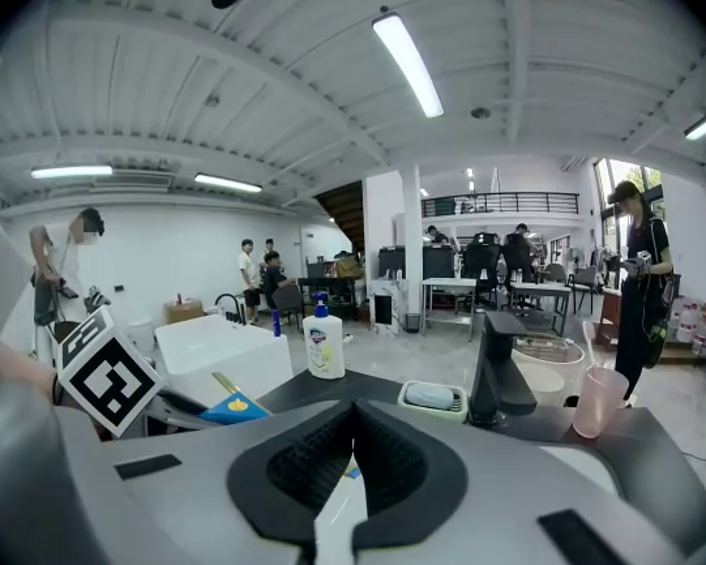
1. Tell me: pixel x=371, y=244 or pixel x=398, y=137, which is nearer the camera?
pixel x=398, y=137
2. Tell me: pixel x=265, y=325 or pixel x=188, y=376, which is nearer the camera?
pixel x=188, y=376
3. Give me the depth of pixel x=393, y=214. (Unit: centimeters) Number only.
468
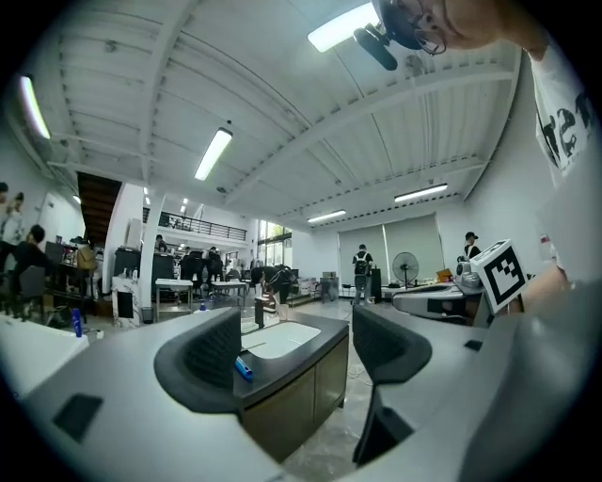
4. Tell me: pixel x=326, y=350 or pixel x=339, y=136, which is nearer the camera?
pixel x=326, y=350
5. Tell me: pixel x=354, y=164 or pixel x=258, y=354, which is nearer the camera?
pixel x=258, y=354
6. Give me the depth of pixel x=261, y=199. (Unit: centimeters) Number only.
388
